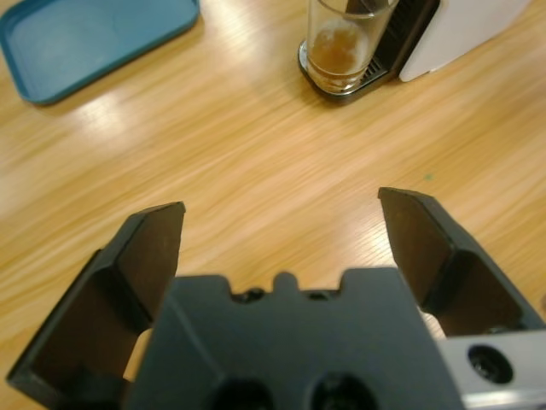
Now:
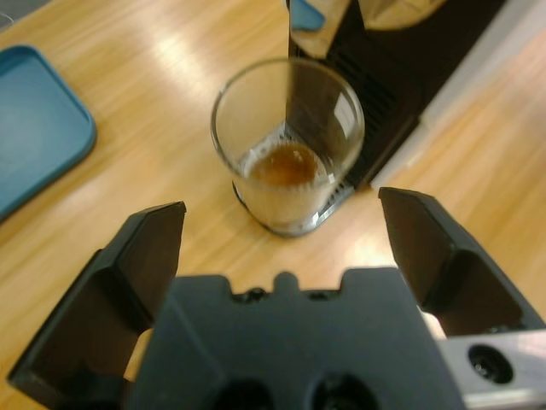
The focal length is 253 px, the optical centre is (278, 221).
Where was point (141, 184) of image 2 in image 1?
[228, 53]
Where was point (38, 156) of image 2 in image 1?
[156, 23]
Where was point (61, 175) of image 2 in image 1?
[172, 39]
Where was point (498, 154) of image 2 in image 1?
[505, 78]
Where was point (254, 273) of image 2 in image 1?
[301, 126]
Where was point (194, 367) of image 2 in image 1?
on the gripper
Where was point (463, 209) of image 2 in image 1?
[467, 110]
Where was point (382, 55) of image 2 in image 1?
out of view
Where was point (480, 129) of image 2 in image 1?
[495, 57]
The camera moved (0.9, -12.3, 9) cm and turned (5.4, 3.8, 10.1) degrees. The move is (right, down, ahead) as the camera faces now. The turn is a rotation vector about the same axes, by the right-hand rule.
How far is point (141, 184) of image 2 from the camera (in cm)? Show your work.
Match in image 1: (228, 53)
Lens distortion: small
Without the rotation = (228, 53) rotated by (-5.4, -3.8, -10.1) degrees = (188, 95)
Parallax in y = 95 - 184 = -89 px
Pixels from centre = 95 - 221 = -126 px
Depth = (focal length * move down - pixels from centre * move ahead) / parallax = (253 * (-12.3) - (-126) * 9) / (-89) = (-3111.9 - (-1134)) / (-89) = -1977.9 / (-89) = 22.2 cm
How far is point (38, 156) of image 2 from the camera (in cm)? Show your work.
Match in image 1: (156, 23)
Lens distortion: small
Without the rotation = (156, 23) rotated by (-5.4, -3.8, -10.1) degrees = (113, 77)
Parallax in y = 77 - 156 = -79 px
Pixels from centre = 77 - 221 = -144 px
Depth = (focal length * move down - pixels from centre * move ahead) / parallax = (253 * (-12.3) - (-144) * 9) / (-79) = (-3111.9 - (-1296)) / (-79) = -1815.9 / (-79) = 23.0 cm
